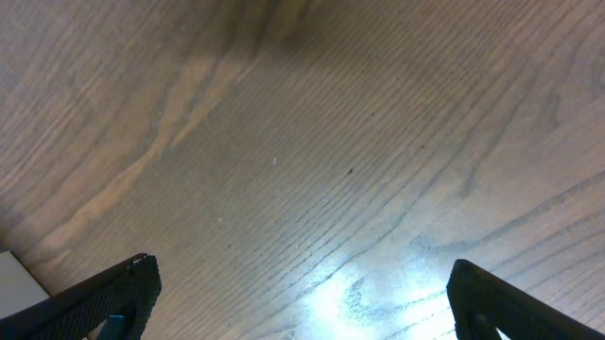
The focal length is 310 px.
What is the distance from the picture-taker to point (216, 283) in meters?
0.264

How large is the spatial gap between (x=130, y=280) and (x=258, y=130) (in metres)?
0.170

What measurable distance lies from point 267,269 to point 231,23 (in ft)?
0.652

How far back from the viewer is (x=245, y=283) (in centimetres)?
26.0

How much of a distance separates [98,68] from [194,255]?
0.175 meters

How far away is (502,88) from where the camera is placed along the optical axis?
0.216 meters

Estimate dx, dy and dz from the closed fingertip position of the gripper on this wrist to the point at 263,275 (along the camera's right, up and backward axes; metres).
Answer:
(-0.030, -0.055, -0.162)

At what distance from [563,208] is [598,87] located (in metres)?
0.086

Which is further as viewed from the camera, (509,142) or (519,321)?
(509,142)

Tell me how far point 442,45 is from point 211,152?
0.192 metres

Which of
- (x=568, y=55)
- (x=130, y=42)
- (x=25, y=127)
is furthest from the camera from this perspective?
(x=25, y=127)

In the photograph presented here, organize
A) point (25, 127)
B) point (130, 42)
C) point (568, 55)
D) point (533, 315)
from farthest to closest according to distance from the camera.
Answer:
point (25, 127) → point (130, 42) → point (568, 55) → point (533, 315)

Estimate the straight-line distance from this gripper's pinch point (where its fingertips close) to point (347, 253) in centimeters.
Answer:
15.9

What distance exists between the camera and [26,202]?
0.276m

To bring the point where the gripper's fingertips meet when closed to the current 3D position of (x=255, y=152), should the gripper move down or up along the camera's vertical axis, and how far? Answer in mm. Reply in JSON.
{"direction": "up", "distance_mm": 48}

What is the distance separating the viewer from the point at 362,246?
24.3 cm

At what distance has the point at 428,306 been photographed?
0.243m

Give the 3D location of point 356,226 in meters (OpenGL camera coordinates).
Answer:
(0.045, -0.045, -0.242)

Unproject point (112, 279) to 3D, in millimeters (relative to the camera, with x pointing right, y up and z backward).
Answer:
(-48, -28, -78)

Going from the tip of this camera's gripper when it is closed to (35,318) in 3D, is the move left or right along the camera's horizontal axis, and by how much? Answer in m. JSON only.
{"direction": "left", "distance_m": 0.053}

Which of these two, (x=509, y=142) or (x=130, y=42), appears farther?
(x=130, y=42)

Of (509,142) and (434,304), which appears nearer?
(509,142)

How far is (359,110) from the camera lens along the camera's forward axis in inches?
9.06

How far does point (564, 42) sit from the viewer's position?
207mm

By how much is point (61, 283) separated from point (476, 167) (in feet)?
1.225

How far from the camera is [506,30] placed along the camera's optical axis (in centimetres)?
21.0

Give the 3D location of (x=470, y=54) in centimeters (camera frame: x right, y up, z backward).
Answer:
(12.1, 8.1, -21.5)
